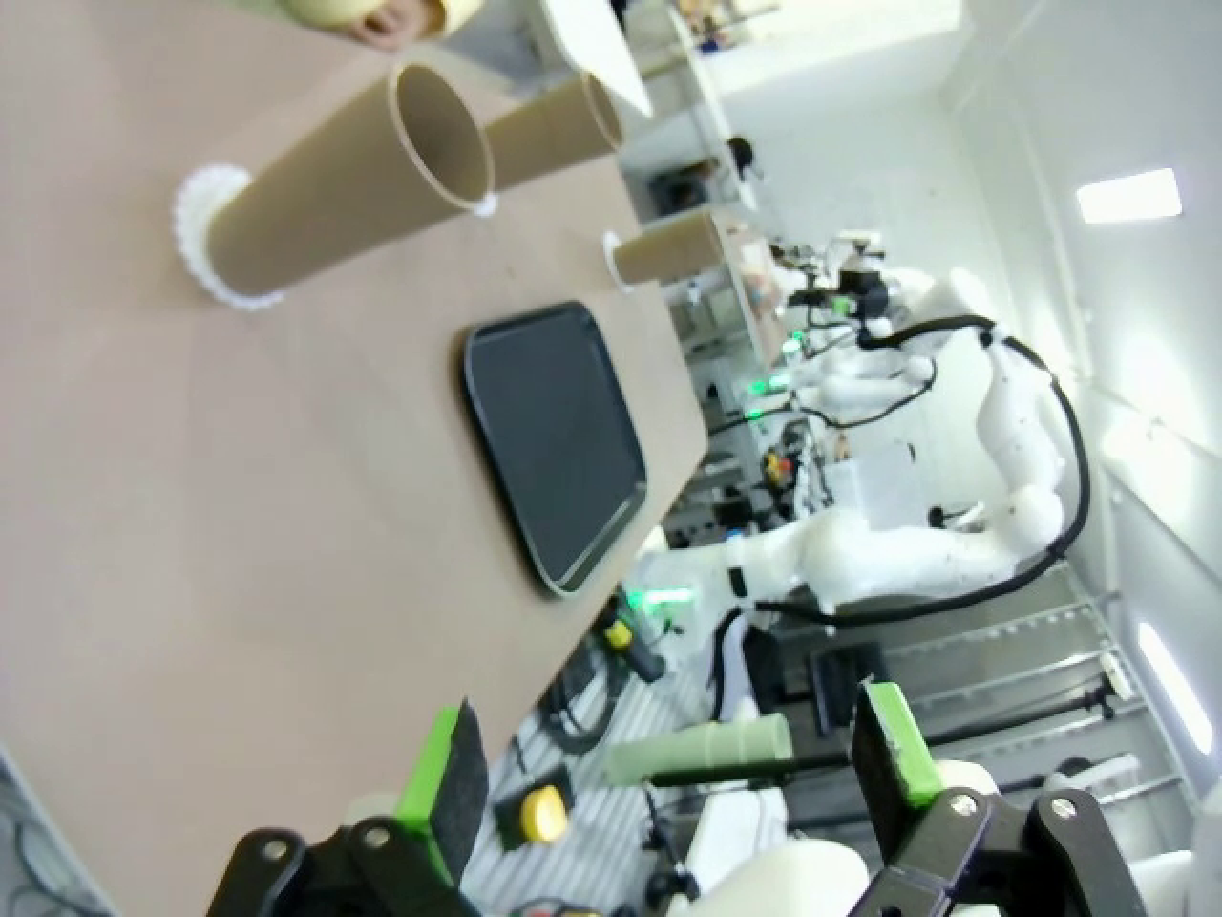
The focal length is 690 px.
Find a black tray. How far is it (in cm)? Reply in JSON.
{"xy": [545, 396], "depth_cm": 70.6}
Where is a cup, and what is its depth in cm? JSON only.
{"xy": [396, 163], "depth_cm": 28.5}
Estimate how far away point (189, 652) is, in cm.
29.0
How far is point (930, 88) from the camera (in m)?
4.396
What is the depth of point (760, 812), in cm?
124.2
